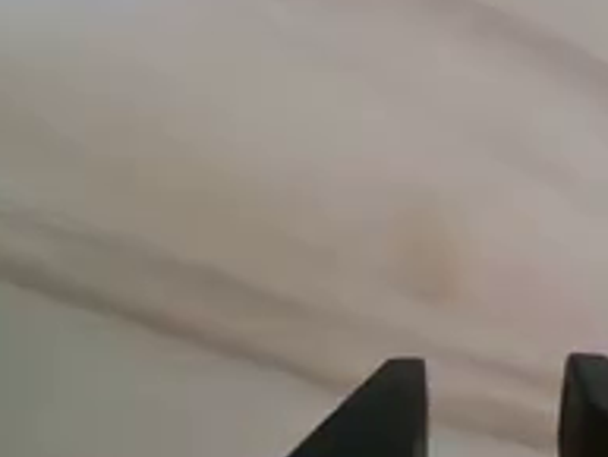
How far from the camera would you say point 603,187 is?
0.193 meters
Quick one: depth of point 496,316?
0.190 meters
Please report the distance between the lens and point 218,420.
0.179 meters
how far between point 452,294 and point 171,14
0.070 meters
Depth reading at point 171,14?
0.171 meters
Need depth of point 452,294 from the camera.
0.188 meters
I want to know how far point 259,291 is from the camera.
0.179 meters
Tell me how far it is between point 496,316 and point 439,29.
0.054 meters
